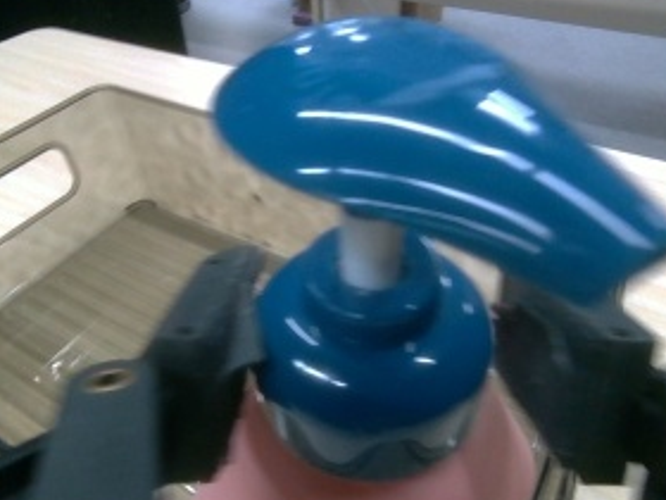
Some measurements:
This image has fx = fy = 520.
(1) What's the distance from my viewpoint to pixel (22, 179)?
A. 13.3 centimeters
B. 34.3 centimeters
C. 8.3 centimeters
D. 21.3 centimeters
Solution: B
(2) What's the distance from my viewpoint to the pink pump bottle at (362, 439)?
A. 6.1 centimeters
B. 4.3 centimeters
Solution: A
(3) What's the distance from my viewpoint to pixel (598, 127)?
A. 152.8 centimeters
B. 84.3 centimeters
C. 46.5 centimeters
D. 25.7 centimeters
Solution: A
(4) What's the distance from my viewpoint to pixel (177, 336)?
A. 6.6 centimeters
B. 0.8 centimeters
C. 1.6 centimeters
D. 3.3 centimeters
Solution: A
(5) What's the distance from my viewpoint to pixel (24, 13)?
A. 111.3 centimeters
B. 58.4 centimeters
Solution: A
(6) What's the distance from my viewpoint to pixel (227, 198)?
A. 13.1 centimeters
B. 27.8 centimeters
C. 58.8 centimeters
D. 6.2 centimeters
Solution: B
